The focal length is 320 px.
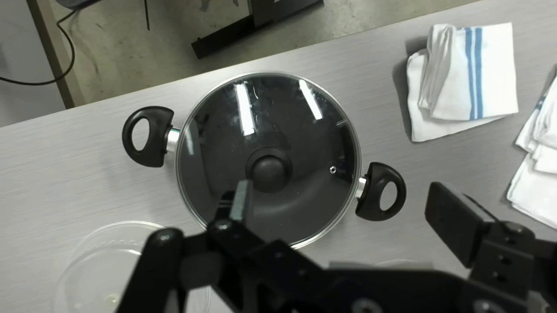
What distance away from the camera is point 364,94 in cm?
53.0

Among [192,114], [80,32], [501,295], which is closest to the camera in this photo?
[501,295]

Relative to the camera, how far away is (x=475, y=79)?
0.512m

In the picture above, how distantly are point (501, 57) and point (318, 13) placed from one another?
103.5 cm

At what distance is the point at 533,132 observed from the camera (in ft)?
1.756

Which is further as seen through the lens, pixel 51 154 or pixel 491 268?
pixel 51 154

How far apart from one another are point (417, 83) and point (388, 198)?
7.76 inches

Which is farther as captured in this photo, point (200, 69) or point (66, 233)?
point (200, 69)

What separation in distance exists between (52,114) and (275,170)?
1.319 ft

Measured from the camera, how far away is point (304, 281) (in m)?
0.082

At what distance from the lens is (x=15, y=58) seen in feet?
3.780

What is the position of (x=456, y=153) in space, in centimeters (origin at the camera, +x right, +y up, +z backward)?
(30.6, 0.6, -54.8)

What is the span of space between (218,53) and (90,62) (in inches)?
22.20

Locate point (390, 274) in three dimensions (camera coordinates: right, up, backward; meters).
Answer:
(0.033, -0.035, -0.095)

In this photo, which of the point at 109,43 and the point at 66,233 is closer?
the point at 66,233

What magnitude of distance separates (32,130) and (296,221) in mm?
461

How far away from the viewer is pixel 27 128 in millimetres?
531

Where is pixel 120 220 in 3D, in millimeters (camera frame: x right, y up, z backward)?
(-276, -111, -560)

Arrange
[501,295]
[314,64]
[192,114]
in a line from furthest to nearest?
[314,64], [192,114], [501,295]

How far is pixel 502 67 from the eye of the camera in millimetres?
512

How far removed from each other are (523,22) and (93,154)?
74.1cm

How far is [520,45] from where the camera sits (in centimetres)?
52.2

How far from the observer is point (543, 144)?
52.9 centimetres
